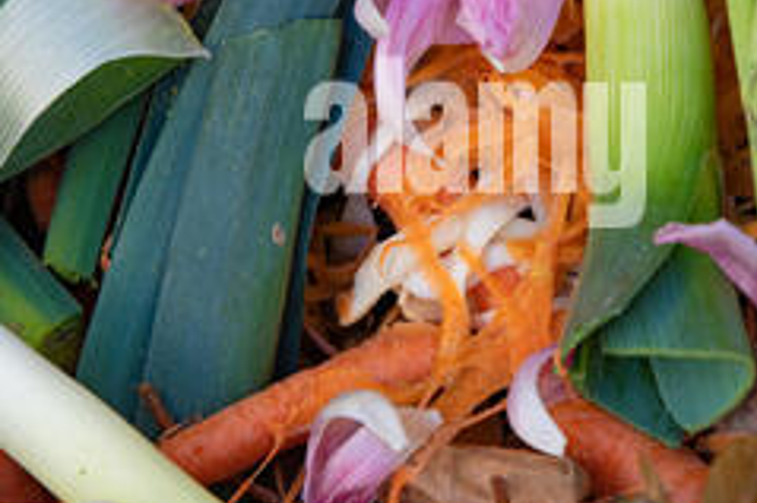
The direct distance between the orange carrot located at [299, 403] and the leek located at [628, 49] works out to 120mm.
